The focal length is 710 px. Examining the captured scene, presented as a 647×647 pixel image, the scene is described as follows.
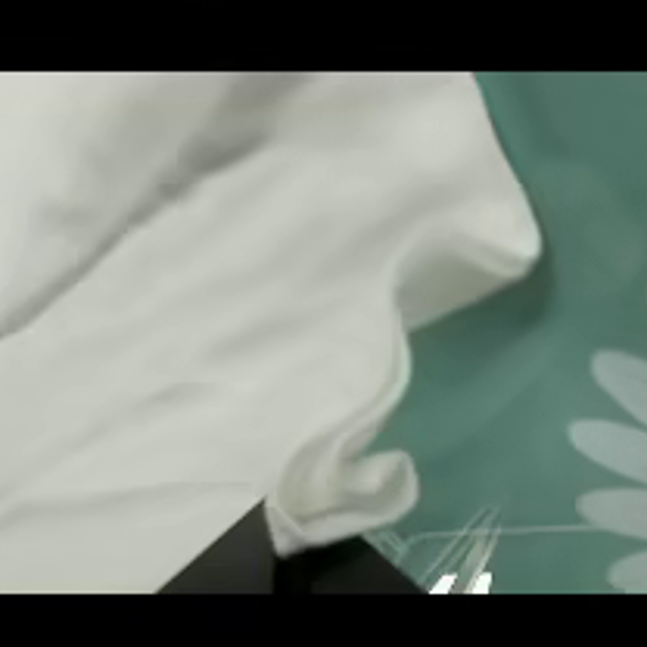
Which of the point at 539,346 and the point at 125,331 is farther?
the point at 125,331

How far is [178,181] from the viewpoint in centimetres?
25.6

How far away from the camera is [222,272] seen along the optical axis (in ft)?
0.857

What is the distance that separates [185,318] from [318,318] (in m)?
0.060

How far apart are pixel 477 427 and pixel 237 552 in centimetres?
10.5

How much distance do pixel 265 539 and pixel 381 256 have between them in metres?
0.102

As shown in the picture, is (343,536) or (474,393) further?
(474,393)

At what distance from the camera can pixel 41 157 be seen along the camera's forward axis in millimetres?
289

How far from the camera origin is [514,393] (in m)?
0.217

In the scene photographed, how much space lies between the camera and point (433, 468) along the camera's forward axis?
237mm

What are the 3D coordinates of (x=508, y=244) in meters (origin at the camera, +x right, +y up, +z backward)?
(0.051, 0.022, -0.202)

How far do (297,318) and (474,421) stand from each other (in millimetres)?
70

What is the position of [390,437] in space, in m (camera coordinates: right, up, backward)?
(0.023, -0.039, -0.242)

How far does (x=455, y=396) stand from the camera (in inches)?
8.95

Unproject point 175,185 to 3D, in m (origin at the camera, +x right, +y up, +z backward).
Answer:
(-0.053, 0.050, -0.258)

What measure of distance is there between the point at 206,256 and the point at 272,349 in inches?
1.67

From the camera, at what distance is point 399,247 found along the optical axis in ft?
0.719

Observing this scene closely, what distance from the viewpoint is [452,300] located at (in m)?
0.217

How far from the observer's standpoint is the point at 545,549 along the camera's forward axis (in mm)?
222

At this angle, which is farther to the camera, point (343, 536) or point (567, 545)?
point (567, 545)
